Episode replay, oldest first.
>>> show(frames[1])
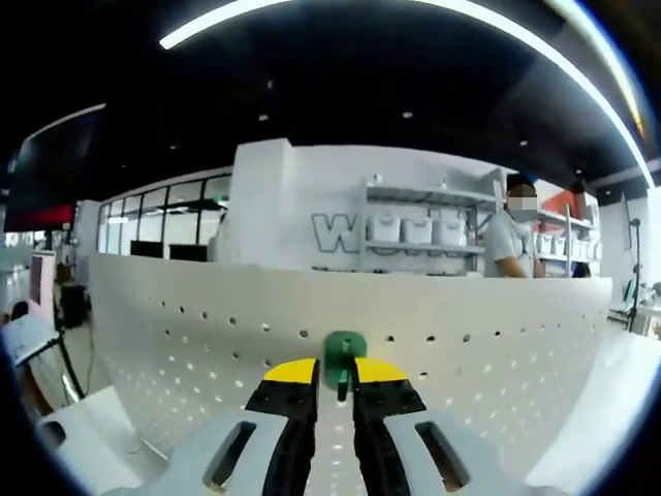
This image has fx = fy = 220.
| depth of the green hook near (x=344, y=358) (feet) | 0.4 |
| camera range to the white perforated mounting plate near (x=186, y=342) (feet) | 0.5 |
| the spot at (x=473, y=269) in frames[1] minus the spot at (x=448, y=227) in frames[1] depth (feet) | 1.6 |
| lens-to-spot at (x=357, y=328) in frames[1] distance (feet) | 0.4 |
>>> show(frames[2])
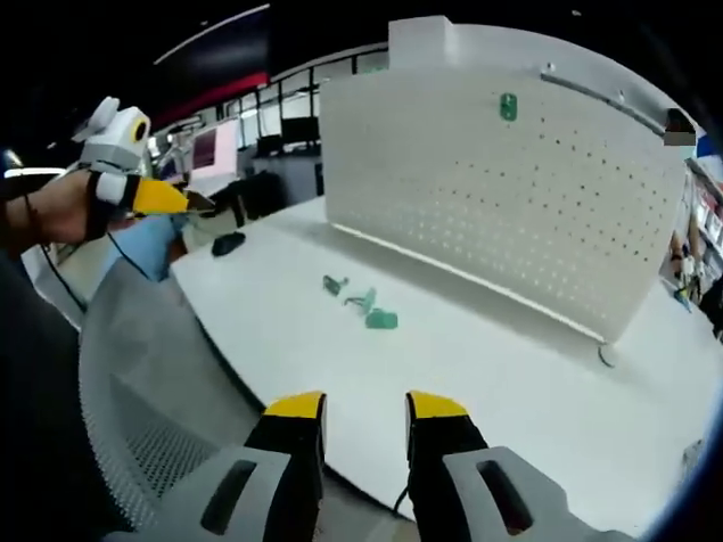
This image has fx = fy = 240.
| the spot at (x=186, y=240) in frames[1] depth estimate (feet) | 11.1 |
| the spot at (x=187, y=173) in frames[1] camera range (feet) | 10.4 |
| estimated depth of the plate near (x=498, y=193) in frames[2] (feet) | 1.0 |
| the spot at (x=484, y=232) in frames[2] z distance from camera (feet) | 1.2 |
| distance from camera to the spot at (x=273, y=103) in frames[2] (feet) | 13.3 |
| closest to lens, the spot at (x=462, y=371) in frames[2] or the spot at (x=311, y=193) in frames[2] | spot at (x=462, y=371) in frames[2] |
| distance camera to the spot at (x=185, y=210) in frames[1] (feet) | 11.1 |
